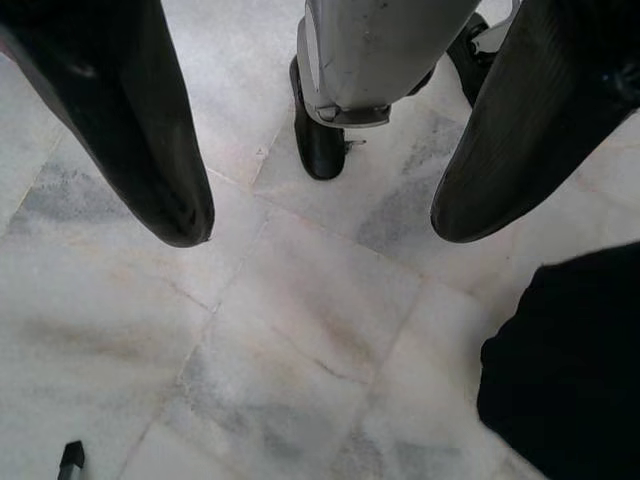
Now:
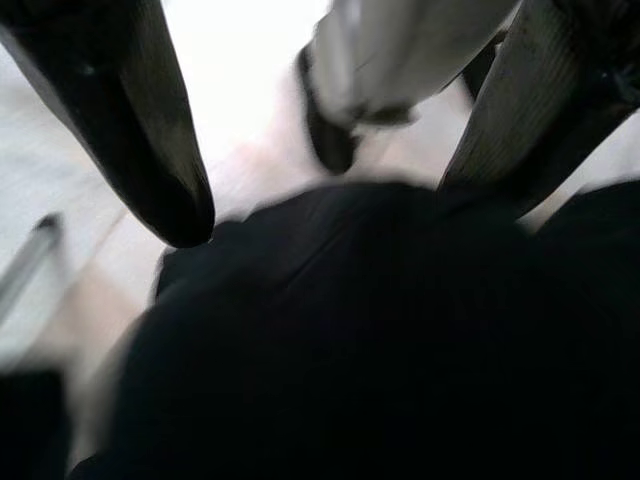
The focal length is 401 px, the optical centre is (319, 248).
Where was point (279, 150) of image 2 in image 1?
[306, 343]
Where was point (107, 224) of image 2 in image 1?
[146, 431]
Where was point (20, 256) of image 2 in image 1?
out of view
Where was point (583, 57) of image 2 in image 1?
on the gripper
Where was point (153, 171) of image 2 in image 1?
on the gripper
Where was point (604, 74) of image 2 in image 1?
on the gripper
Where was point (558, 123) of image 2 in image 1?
on the gripper
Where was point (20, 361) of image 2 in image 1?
out of view
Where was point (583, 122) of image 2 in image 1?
on the gripper
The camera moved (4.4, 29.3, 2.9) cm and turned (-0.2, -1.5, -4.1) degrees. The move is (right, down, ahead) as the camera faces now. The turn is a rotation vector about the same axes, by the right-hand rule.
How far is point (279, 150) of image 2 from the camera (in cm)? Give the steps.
Same point in image 1: (306, 343)
Lens distortion: small
With the camera's turn undone = (306, 343) rotated by (0.2, 1.5, 4.1) degrees = (310, 341)
Disparity in y = 341 − 150 = 191 px
Pixels from centre = 341 − 248 = 93 px
Depth = (focal length × move down − pixels from centre × move ahead) ÷ disparity = (401 × 29.3 − 93 × 2.9) ÷ 191 = (11749.3 − 269.7) ÷ 191 = 11479.6 ÷ 191 = 60.1 cm
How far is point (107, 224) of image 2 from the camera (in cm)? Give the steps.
Same point in image 1: (146, 431)
Lens distortion: small
With the camera's turn undone = (146, 431) rotated by (0.2, 1.5, 4.1) degrees = (146, 415)
Disparity in y = 415 − 224 = 191 px
Pixels from centre = 415 − 248 = 167 px
Depth = (focal length × move down − pixels from centre × move ahead) ÷ disparity = (401 × 29.3 − 167 × 2.9) ÷ 191 = (11749.3 − 484.3) ÷ 191 = 11265 ÷ 191 = 59.0 cm
